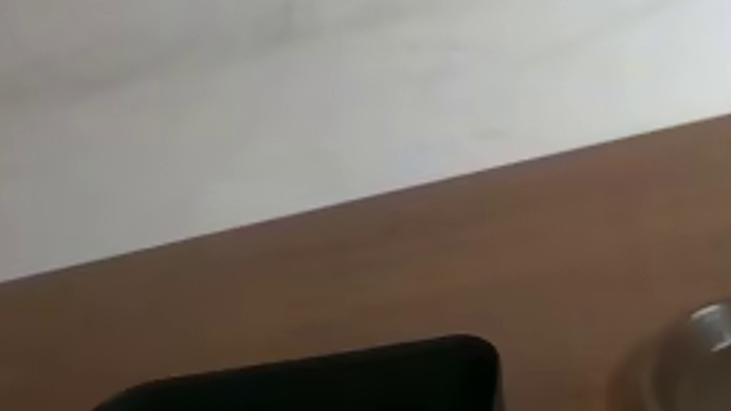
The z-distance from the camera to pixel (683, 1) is 56.2 cm.
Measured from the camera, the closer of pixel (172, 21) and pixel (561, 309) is pixel (561, 309).
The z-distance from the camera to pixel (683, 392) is 35.9 cm.
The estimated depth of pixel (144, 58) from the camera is 62.4 cm.
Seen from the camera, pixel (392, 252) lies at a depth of 56.0 cm.
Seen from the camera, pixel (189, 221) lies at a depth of 67.2 cm.
